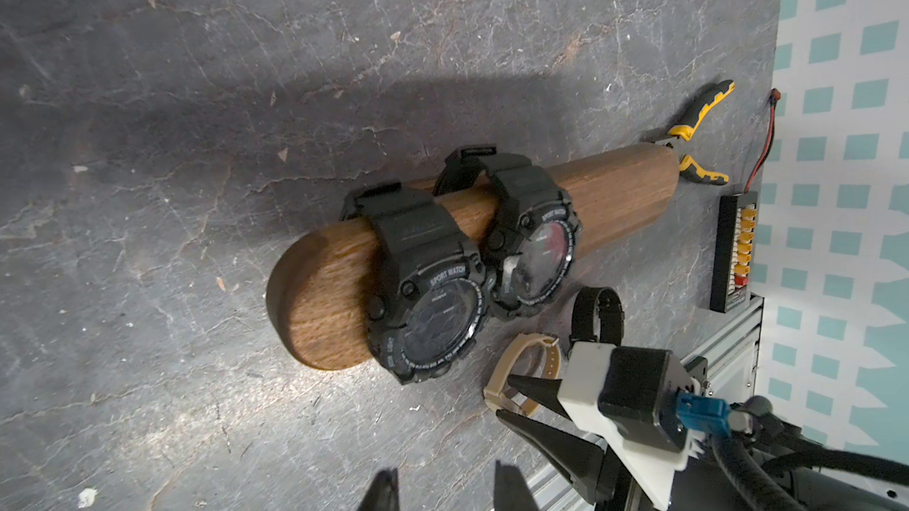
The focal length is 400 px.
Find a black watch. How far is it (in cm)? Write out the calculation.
Pixel: (425, 310)
Endpoints: (404, 187), (444, 372)
Size in pixels = √((444 − 404)² + (372 − 187)²) = 189 px
True size ≈ 6.8 cm
Distance from the camera = focal length × true size ÷ size in pixels = 400 × 6.8 ÷ 189 = 14.4 cm
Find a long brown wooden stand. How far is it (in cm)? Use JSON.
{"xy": [619, 184], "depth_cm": 21.8}
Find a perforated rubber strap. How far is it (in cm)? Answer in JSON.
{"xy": [595, 302], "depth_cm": 33.9}
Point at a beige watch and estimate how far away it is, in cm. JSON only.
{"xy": [524, 342], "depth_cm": 30.5}
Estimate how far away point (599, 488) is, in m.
0.23
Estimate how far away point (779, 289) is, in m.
0.62
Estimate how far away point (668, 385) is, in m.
0.18
